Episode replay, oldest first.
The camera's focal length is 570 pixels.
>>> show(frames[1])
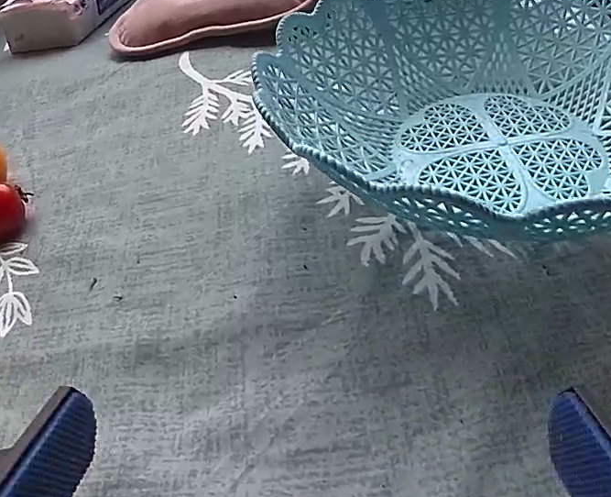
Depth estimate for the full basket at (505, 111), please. About 27.2cm.
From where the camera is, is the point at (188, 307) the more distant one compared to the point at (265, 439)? yes
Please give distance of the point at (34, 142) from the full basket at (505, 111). Looks like 28.7cm.
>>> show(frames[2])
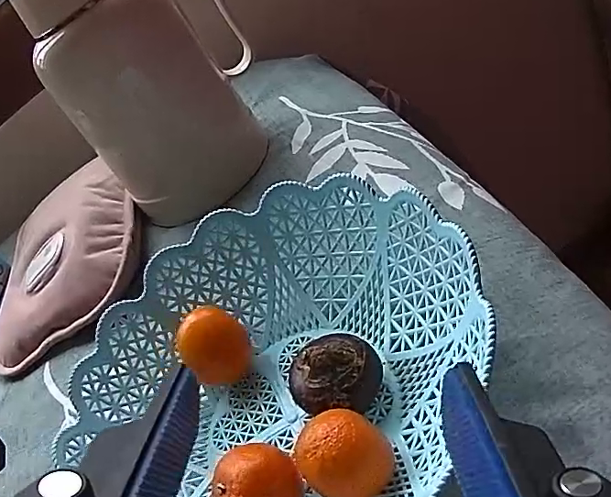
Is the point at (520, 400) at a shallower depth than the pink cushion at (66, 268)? yes
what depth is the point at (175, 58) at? Maybe 38.8cm.
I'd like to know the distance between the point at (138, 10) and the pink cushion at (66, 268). I get 19.9cm.
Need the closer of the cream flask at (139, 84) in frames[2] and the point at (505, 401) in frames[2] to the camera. The point at (505, 401) in frames[2] is in front.
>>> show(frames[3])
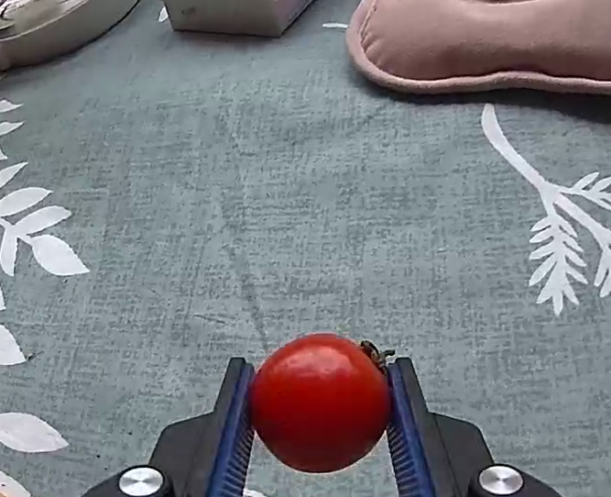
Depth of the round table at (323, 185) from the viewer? Roughly 23.4cm.
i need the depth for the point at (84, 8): 37.6cm.
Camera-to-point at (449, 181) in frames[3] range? Looks like 22.2cm.
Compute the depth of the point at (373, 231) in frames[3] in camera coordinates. About 21.4cm.
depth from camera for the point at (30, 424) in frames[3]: Close to 18.8cm.
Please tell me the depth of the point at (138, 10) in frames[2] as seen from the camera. Approximately 35.9cm.
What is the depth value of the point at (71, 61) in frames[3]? Approximately 37.3cm.
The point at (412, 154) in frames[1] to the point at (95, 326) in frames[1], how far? About 16.1cm apart.
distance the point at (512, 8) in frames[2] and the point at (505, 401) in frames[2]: It's about 70.5cm.
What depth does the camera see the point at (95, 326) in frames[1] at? 21.3cm.
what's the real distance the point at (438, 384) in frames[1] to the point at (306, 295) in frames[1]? 6.1cm or so.
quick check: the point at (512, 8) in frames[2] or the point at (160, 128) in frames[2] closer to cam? The point at (160, 128) in frames[2], I think.
